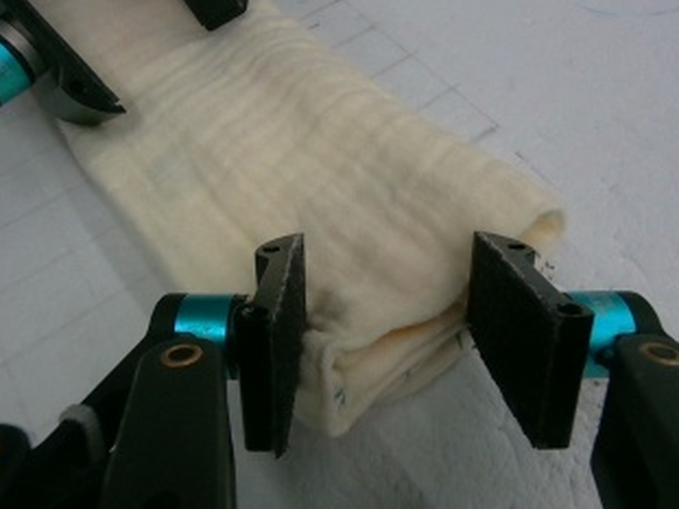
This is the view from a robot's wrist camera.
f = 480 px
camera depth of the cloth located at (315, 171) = 11.8 cm.
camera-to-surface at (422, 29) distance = 16.2 cm.
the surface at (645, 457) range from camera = 5.5 cm.
